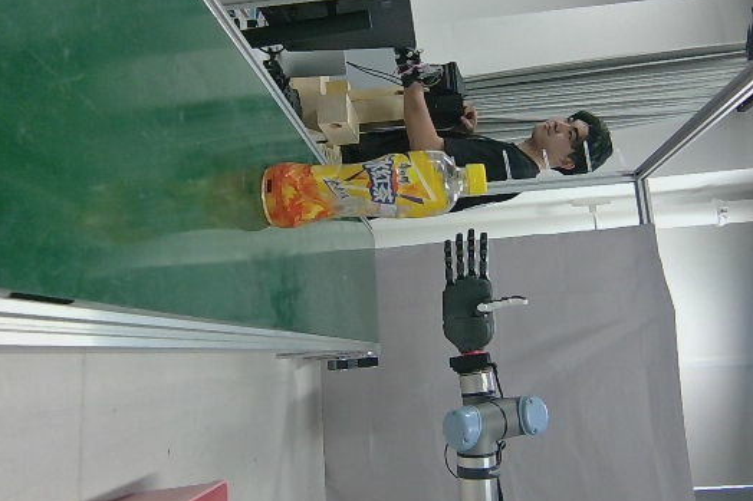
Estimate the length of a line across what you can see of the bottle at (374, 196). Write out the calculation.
Actual size ≈ 5.7 cm
Edges: (372, 161), (376, 216)
Apparent size = √((376 − 372)² + (216 − 161)²) = 55 px
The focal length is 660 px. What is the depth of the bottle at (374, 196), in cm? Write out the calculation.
Distance = focal length × actual size ÷ apparent size = 660 × 5.7 ÷ 55 = 68.4 cm
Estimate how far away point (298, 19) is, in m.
1.337
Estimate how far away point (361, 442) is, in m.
1.748
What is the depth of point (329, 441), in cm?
176.0
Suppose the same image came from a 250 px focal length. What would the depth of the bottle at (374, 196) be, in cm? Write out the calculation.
Distance = focal length × actual size ÷ apparent size = 250 × 5.7 ÷ 55 = 25.9 cm
